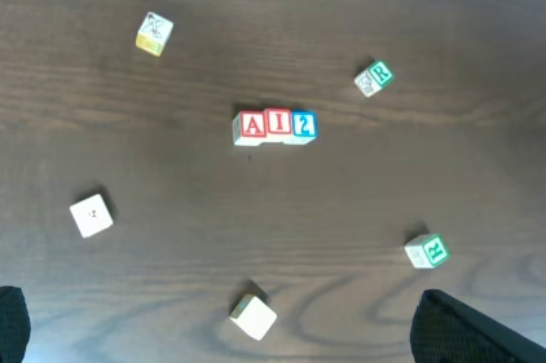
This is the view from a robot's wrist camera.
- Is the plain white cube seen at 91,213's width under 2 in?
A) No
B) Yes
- B)
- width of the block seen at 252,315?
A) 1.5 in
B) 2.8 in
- A)
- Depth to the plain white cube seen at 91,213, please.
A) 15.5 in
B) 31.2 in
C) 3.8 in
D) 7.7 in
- A)
